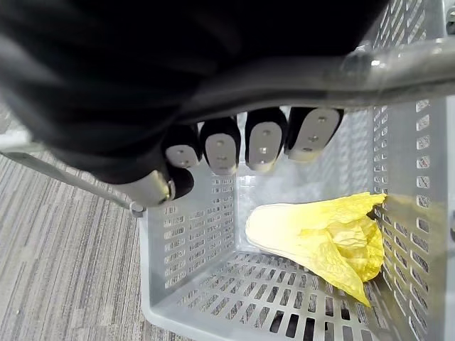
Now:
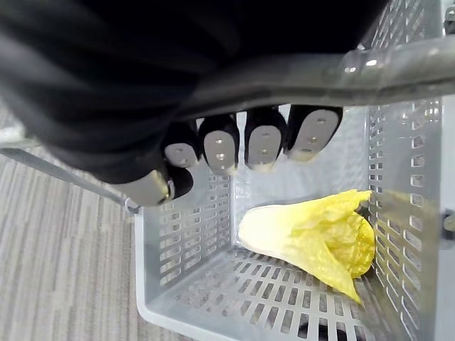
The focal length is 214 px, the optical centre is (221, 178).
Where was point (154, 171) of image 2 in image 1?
on the gripper
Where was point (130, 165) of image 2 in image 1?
on the gripper
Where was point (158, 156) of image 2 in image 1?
on the gripper
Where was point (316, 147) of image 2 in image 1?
on the gripper
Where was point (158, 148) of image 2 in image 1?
on the gripper
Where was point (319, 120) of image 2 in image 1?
on the gripper
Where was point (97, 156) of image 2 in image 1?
on the gripper
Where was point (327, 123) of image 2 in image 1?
on the gripper
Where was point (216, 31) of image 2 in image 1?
on the gripper
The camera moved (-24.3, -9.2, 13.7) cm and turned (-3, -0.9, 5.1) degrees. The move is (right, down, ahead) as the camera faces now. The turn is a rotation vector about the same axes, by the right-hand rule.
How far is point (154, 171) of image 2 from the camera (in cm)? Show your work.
Match in image 1: it moves with the camera, so can't triangulate
Depth ~ 8.3 cm
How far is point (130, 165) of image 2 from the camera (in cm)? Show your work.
Match in image 1: it moves with the camera, so can't triangulate
Depth ~ 7.2 cm
